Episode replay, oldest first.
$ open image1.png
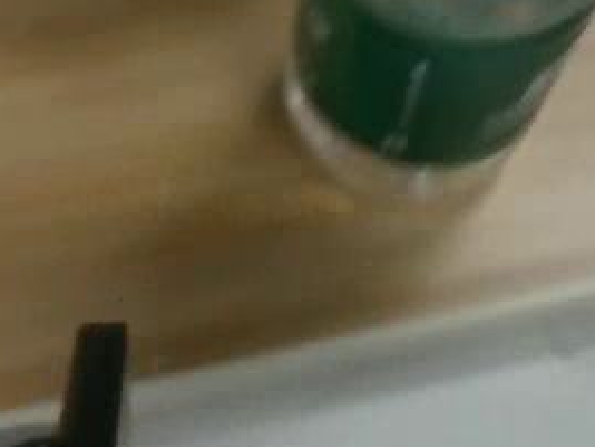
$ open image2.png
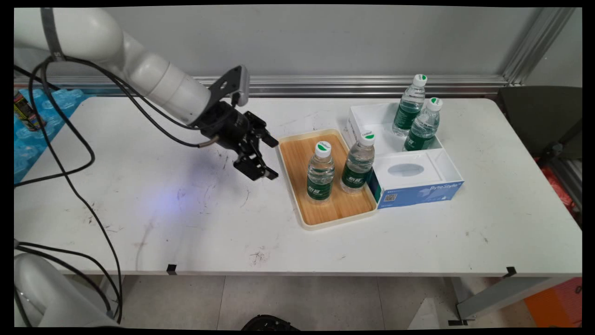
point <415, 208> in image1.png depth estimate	33.1 centimeters.
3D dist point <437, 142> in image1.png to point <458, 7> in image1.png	6.0 centimeters.
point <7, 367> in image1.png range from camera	31.3 centimeters.
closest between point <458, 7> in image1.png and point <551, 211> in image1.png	Point <458, 7> in image1.png.
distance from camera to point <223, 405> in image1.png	31.4 centimeters.
